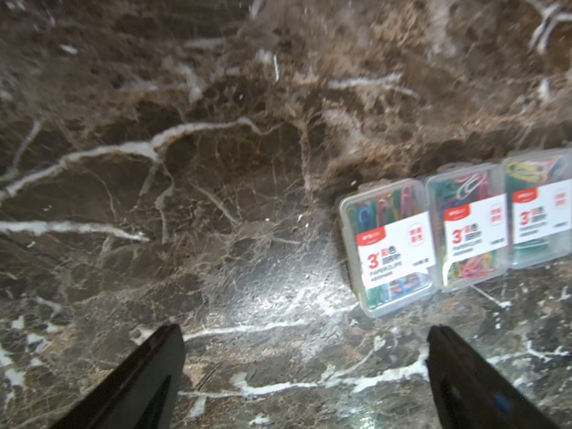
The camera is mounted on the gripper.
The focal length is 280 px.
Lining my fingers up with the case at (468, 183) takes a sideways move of 0.102 m to the right.
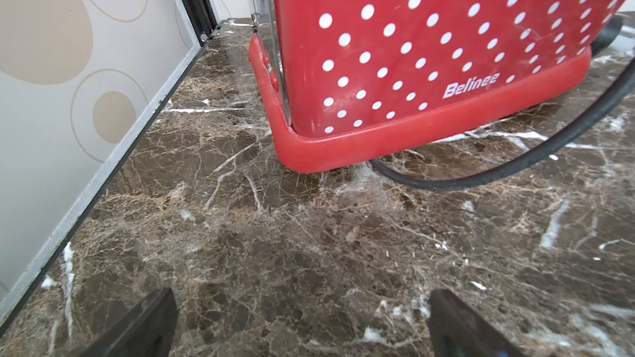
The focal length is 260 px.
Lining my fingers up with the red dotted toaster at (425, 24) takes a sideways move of 0.065 m to the right.
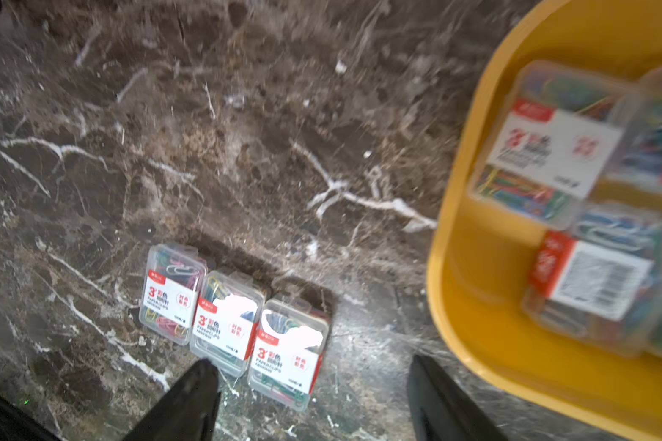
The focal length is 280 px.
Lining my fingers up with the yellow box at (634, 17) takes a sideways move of 0.131 m to the right.
